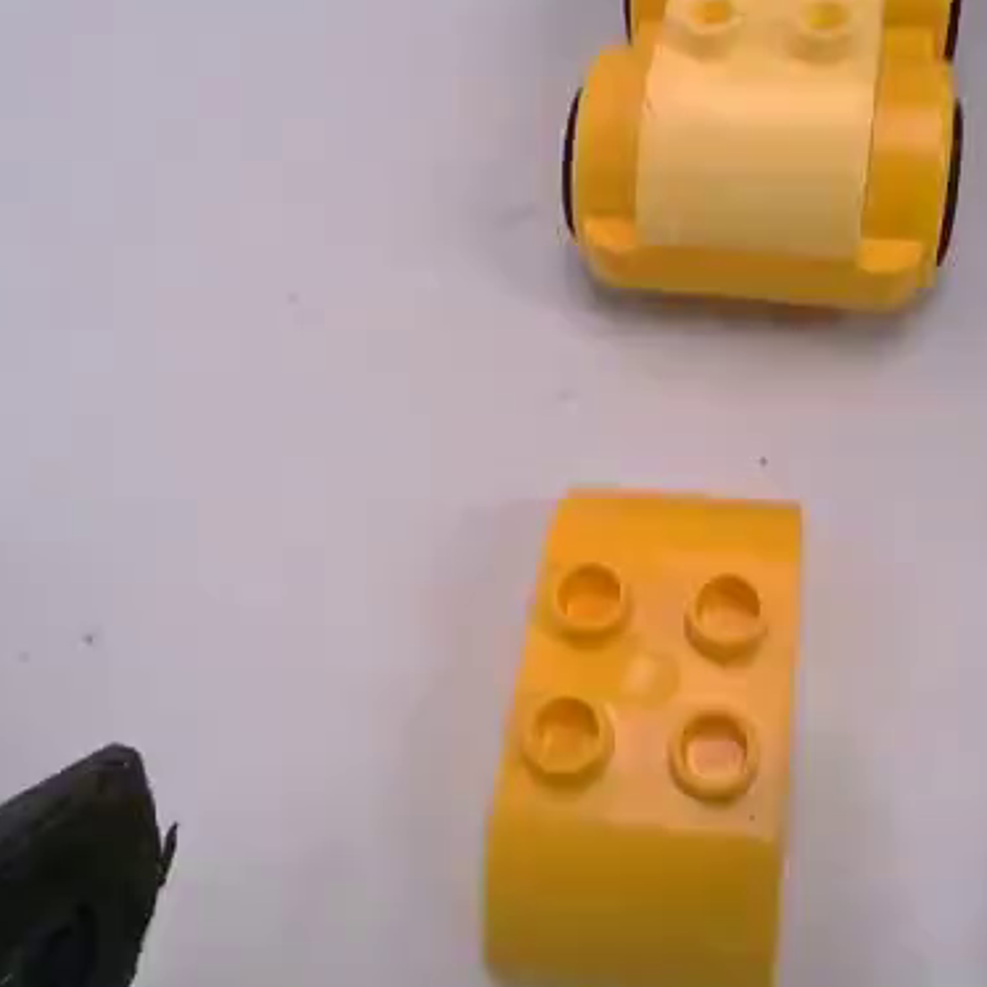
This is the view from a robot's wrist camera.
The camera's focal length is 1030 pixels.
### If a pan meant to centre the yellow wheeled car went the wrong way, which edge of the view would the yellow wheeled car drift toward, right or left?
Right.

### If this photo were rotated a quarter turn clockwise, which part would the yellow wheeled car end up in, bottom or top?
Bottom.

